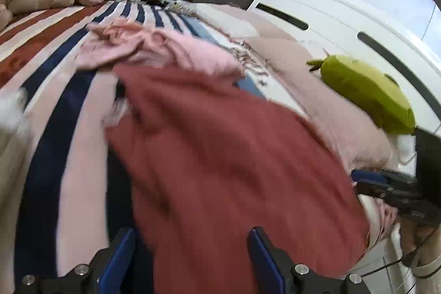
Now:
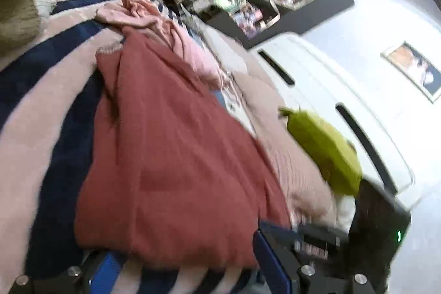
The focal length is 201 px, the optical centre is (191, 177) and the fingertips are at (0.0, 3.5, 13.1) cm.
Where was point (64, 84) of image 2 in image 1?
[86, 194]
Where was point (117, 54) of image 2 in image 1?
[127, 120]
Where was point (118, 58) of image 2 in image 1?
[130, 125]
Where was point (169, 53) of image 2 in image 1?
[176, 71]
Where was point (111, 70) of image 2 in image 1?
[129, 146]
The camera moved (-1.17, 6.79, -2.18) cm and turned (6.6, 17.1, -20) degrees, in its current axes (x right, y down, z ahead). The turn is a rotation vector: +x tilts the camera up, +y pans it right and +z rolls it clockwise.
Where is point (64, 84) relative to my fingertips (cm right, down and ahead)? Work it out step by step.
In image 1: (86, 194)
Lens distortion: too large to triangulate
Depth ≈ 12.5 cm
Right of the camera ≈ -10.2 cm
Down from the camera ≈ -7.5 cm
Offset = (right, down, depth) - fingertips = (-10.2, -7.5, 12.5) - (0.0, 3.5, 13.1) = (-10.2, -11.0, -0.6) cm
Would closing now pinch that exact spot? no
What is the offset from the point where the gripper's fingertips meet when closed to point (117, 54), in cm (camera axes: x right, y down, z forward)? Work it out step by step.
In image 1: (127, 120)
Lens distortion: too large to triangulate
Depth ≈ 16.5 cm
Right of the camera ≈ -7.5 cm
Down from the camera ≈ -12.5 cm
Offset = (right, down, depth) - fingertips = (-7.5, -12.5, 16.5) - (0.0, 3.5, 13.1) = (-7.5, -16.0, 3.4) cm
Would closing now pinch that exact spot? no
